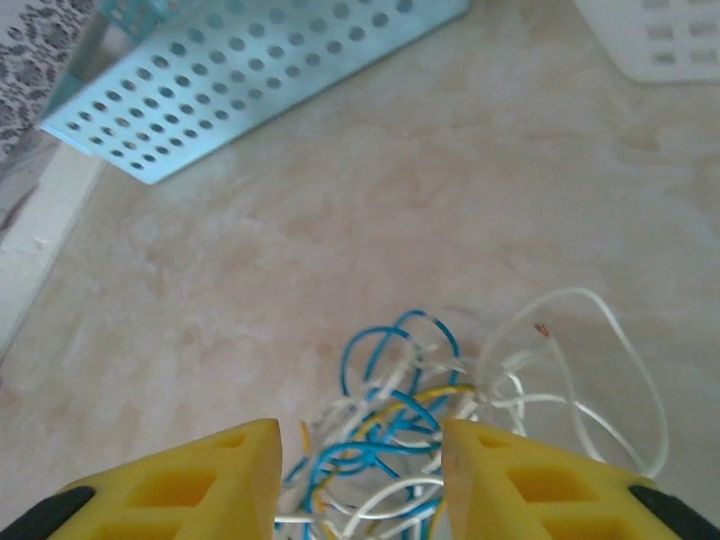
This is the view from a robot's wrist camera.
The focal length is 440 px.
Since the light blue basket at (x=214, y=68) won't move, the white basket at (x=658, y=39) must go to the left in the image to meet it.
Pushing the white basket at (x=658, y=39) to the light blue basket at (x=214, y=68) moves it, in depth from the camera, farther
